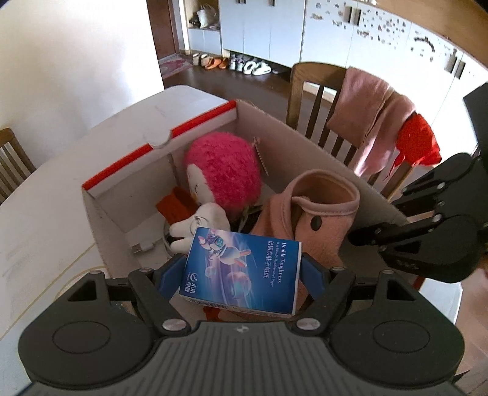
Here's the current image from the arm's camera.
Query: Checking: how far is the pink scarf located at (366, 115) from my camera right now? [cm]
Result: 51.9 cm
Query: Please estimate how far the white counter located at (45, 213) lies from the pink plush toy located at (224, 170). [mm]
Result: 359 mm
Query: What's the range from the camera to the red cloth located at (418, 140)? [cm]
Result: 41.0 cm
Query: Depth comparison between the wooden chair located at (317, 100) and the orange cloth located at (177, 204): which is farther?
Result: the wooden chair
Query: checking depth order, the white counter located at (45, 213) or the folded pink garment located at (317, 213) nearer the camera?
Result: the folded pink garment
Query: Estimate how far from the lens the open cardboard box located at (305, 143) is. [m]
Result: 0.218 m
